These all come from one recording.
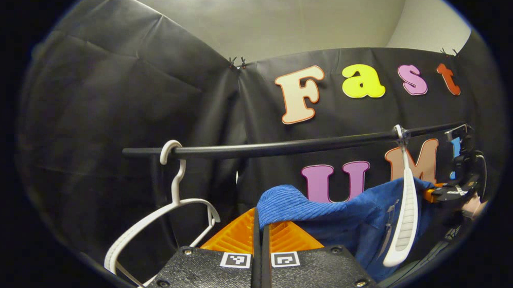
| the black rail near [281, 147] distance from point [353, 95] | 674 millimeters |
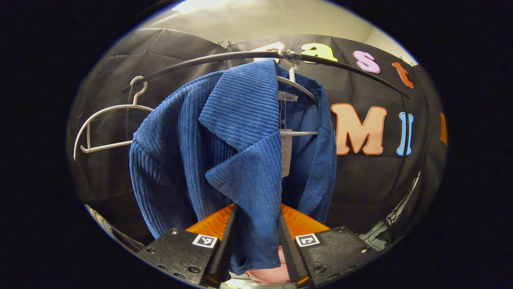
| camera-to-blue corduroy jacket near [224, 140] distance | 99 millimeters |
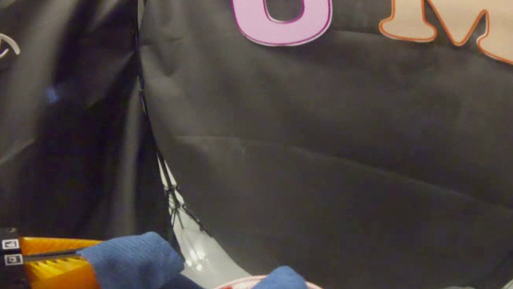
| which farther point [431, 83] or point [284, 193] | point [284, 193] |
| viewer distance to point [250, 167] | 656 millimeters |
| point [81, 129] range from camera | 578 millimeters |
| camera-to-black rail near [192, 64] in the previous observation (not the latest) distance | 171 millimeters |
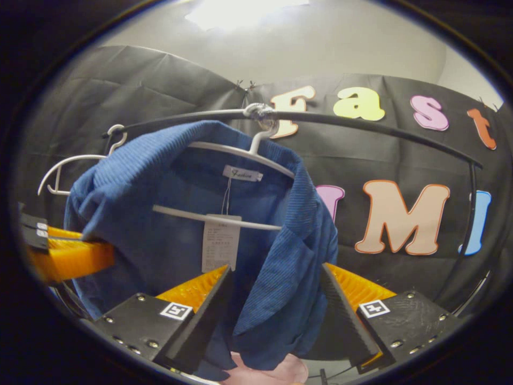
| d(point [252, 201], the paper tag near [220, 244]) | 88 millimeters |
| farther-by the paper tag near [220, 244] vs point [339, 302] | 106 millimeters |
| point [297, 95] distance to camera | 782 millimeters |
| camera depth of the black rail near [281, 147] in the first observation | 181 millimeters |
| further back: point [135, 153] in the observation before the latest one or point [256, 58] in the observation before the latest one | point [135, 153] in the observation before the latest one |
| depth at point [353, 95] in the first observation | 639 millimeters |
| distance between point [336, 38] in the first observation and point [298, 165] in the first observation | 1037 millimeters |
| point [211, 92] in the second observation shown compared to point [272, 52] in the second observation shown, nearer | point [211, 92] in the second observation shown |
